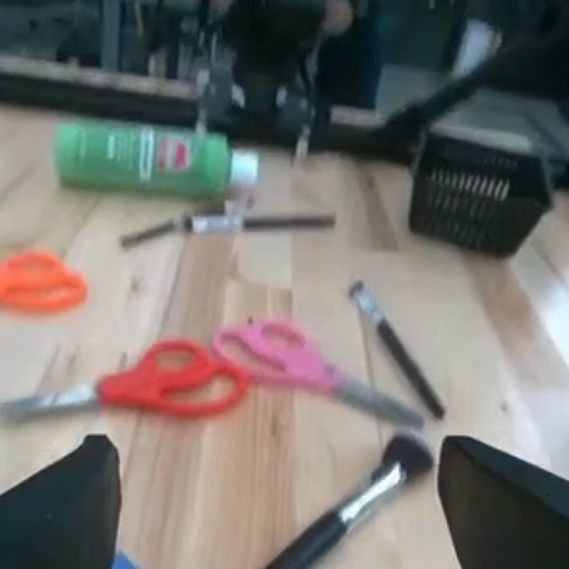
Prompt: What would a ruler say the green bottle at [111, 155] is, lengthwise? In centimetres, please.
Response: Around 16.5 centimetres.

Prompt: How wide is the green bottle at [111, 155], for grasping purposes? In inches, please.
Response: Around 2.0 inches.

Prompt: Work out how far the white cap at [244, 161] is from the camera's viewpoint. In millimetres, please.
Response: Around 519 millimetres.

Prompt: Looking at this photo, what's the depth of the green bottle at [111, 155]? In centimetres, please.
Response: Around 49.1 centimetres.

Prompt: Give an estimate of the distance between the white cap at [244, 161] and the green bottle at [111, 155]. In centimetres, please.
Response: Around 10.9 centimetres.

